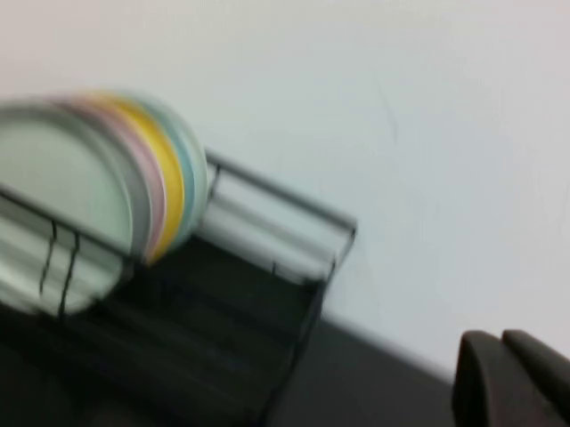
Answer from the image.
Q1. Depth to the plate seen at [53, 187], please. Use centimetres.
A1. around 49.0 centimetres

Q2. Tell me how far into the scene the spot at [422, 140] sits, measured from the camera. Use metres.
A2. around 0.627 metres

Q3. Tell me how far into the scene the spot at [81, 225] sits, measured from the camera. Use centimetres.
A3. around 49.2 centimetres

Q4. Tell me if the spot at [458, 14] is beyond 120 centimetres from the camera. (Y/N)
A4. N

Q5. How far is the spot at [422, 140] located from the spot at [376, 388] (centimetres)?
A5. around 28.4 centimetres

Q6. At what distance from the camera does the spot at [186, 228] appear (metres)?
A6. around 0.559 metres

